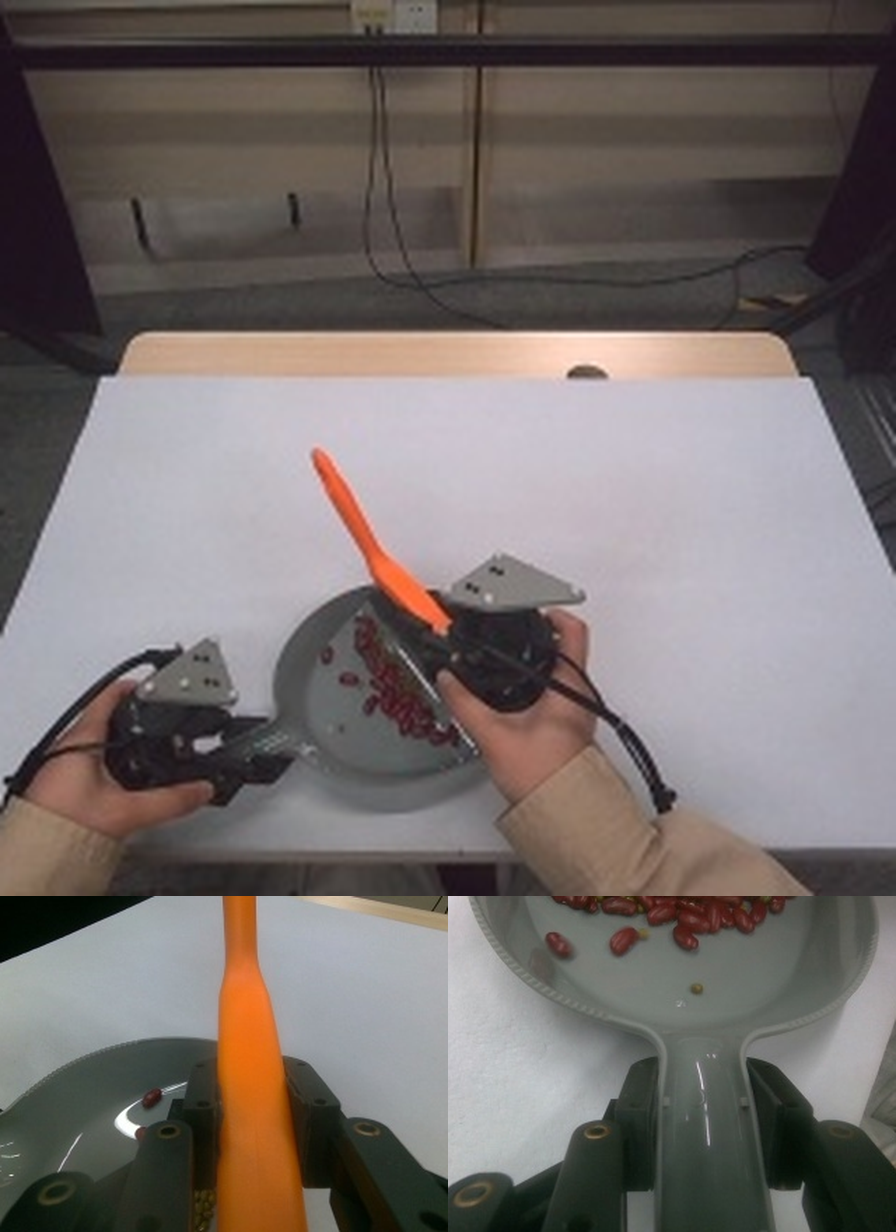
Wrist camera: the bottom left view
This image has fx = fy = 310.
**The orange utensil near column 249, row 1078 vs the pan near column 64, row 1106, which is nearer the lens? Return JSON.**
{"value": "orange utensil"}

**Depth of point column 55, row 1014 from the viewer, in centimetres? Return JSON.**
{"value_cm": 26.9}

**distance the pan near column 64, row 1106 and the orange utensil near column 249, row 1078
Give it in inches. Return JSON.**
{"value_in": 5.3}

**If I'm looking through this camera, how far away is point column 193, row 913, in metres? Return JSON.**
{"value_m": 0.398}

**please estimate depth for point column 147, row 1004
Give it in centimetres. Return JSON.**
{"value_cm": 27.1}

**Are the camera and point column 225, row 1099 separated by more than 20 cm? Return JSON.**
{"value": false}

